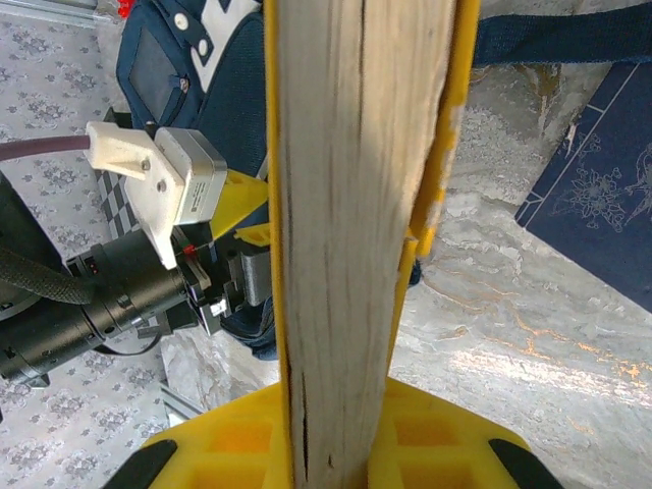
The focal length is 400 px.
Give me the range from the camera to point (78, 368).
Approx. 0.713m.

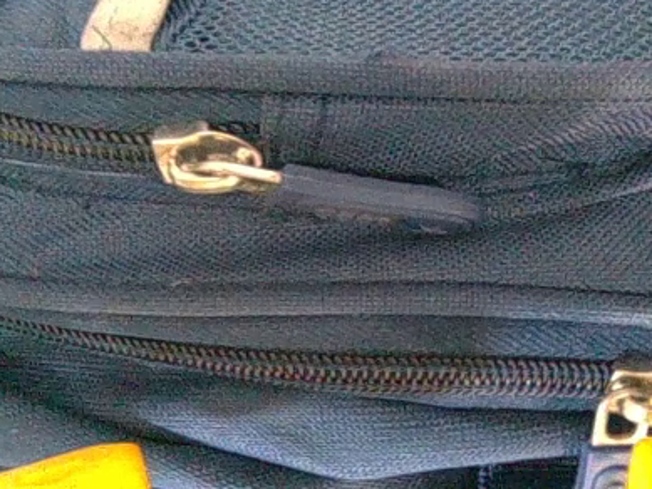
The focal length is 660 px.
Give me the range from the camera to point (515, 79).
Approx. 0.079m.

